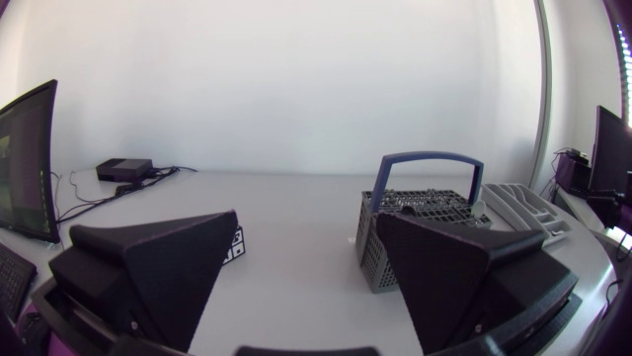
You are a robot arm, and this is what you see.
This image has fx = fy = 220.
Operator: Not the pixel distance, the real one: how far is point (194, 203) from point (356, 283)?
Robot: About 46.3 centimeters.
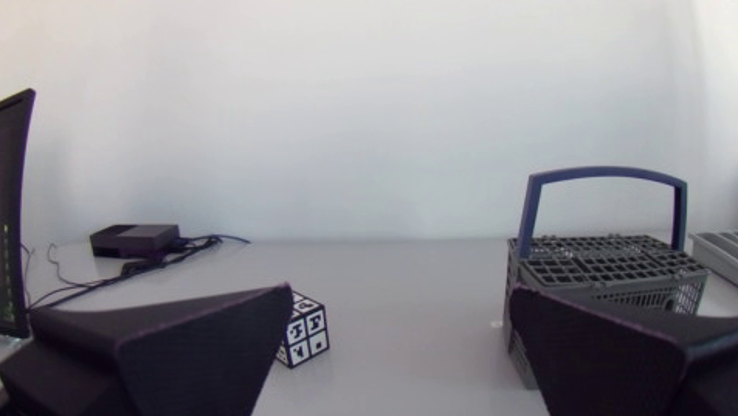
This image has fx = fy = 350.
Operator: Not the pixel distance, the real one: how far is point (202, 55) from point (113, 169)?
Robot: About 44.2 centimeters.
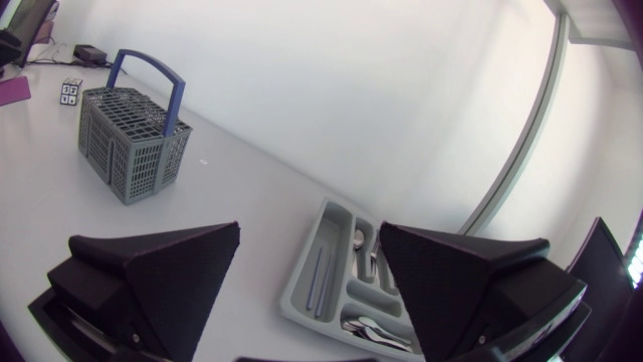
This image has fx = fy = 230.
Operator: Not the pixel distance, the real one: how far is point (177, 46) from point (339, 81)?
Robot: About 66.0 centimeters.
